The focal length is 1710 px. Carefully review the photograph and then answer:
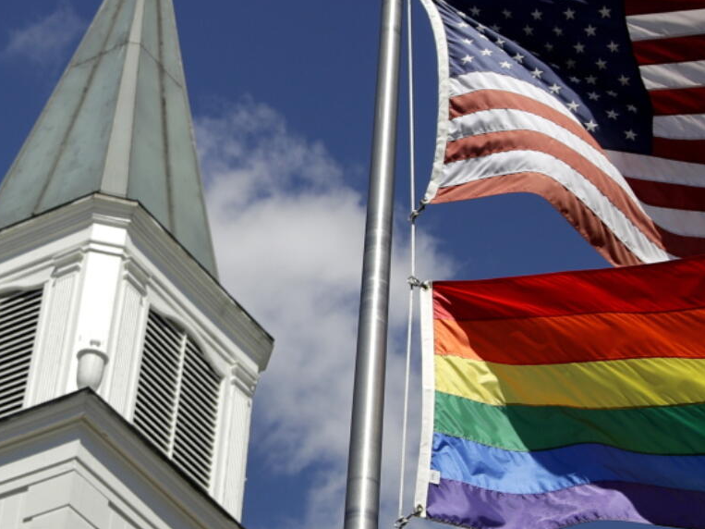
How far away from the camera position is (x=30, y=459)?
58.9ft

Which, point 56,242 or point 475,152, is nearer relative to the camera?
point 475,152

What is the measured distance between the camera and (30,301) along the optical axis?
68.8 ft

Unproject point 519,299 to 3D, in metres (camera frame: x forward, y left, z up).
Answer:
(15.17, -1.48, -0.31)

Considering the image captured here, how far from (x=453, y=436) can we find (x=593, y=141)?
4.19 metres

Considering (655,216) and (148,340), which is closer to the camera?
(655,216)

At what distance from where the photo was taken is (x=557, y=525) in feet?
46.8

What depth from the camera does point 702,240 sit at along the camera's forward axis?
1702 centimetres

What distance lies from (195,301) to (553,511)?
27.8 ft

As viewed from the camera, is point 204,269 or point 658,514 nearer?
point 658,514

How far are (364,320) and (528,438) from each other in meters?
2.58

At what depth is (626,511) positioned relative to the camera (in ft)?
48.6

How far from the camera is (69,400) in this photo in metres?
18.0

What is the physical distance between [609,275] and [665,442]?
1.59m

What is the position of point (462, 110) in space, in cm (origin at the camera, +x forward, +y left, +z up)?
(1550, -100, 140)

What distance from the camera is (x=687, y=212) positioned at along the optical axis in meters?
17.1

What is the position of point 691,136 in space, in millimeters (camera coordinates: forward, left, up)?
(17357, -3458, 1304)

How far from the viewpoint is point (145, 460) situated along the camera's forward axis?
1830 cm

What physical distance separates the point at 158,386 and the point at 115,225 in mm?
2117

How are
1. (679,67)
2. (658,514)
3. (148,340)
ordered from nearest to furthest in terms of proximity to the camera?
(658,514)
(679,67)
(148,340)

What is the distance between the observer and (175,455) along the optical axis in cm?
2041

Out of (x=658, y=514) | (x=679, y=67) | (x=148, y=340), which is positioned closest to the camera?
(x=658, y=514)

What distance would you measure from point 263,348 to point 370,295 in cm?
984
